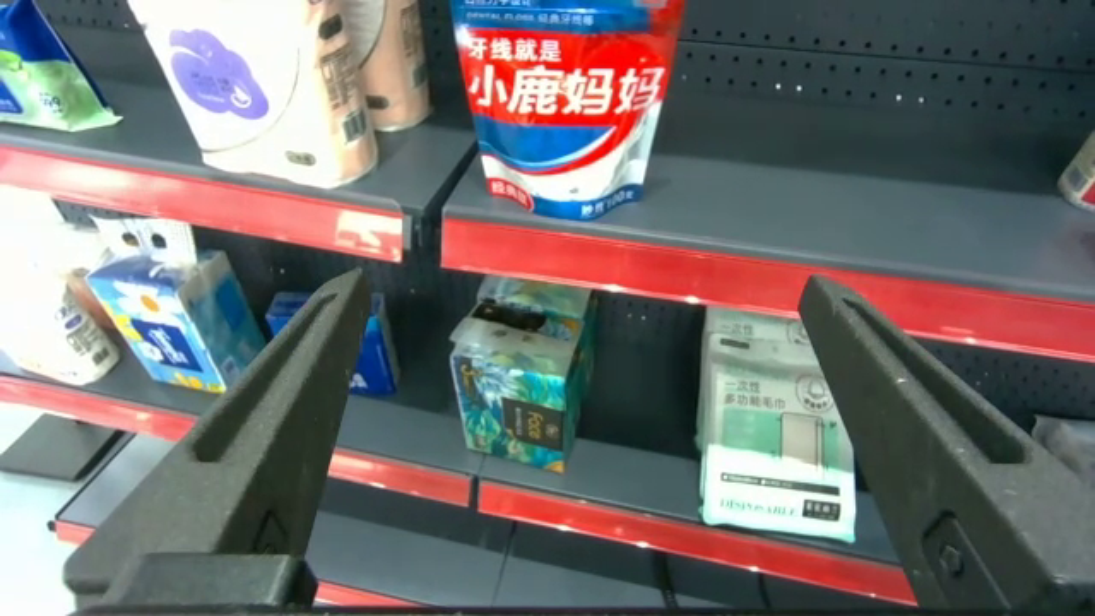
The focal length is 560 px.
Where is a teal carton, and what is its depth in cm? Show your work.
Location: (177, 305)
Edge pixels: (129, 343), (241, 293)
Apparent size = √((241 - 129)² + (343 - 293)²) = 123 px
Physical size ≈ 15.7 cm
Distance = focal length × physical size / apparent size = 560 × 15.7 / 123 = 71.5 cm
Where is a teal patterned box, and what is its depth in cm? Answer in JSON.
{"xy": [522, 370], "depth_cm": 59.2}
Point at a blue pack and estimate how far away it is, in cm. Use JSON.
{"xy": [373, 379], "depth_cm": 75.8}
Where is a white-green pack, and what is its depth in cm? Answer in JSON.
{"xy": [777, 478], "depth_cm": 65.3}
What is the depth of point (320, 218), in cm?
44.9
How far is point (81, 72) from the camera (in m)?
0.500
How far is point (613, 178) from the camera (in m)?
0.424
